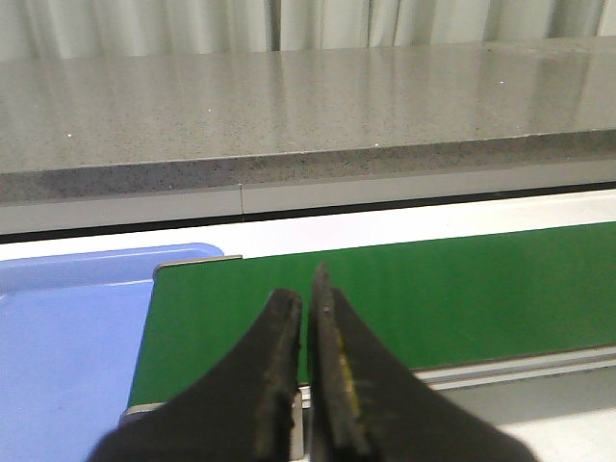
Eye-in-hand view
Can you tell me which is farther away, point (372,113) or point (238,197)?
point (372,113)
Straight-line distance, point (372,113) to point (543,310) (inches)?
approx. 16.6 inches
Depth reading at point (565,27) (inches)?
approx. 45.0 inches
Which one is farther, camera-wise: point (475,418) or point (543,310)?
point (543,310)
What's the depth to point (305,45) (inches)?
approx. 43.6 inches
